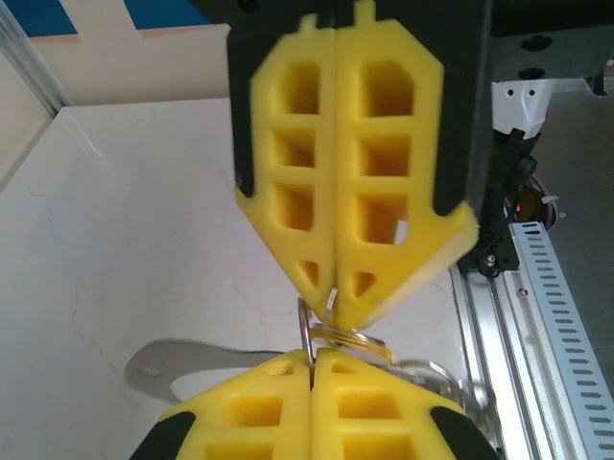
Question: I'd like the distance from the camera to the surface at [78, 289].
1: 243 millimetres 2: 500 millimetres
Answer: 2

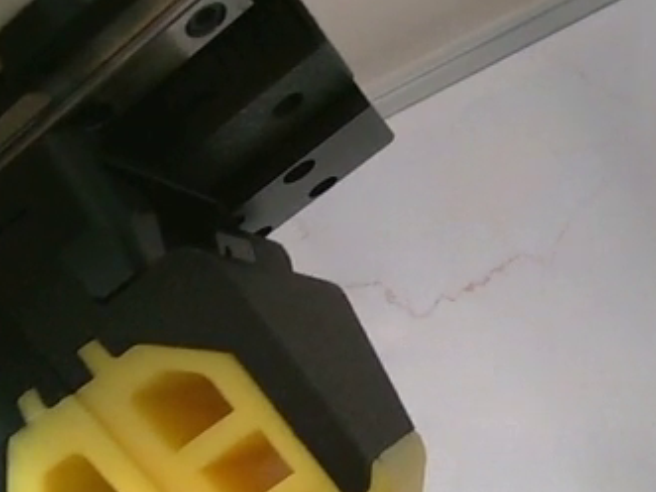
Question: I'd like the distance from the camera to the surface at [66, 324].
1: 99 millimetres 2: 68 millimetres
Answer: 1

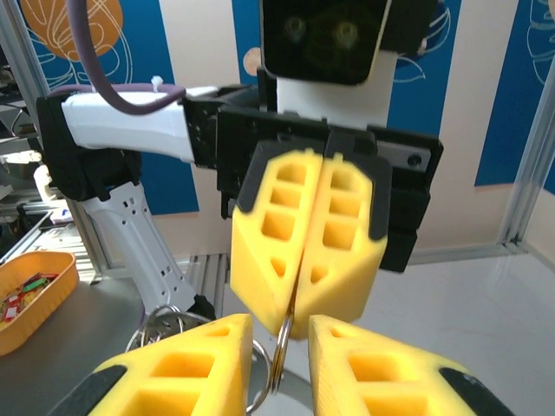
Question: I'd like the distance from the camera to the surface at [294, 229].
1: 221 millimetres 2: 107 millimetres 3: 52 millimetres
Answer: 2

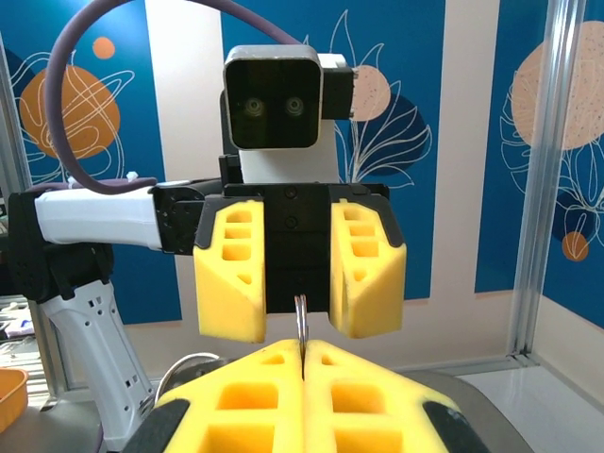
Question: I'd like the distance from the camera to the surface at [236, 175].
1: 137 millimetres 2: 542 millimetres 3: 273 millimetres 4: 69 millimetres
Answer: 3

